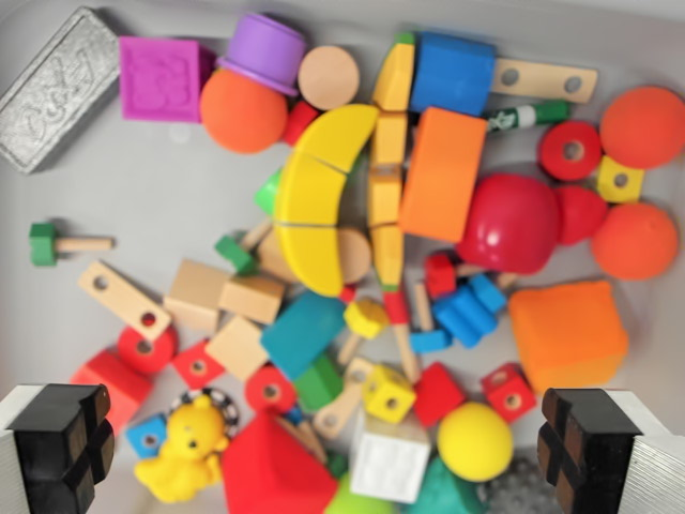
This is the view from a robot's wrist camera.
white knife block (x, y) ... Not in view
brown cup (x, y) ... Not found
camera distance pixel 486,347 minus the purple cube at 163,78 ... 3.9 inches
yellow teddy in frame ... Yep
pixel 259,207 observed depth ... 17.9 inches
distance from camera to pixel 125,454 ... 19.7 inches
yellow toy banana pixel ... 319,198
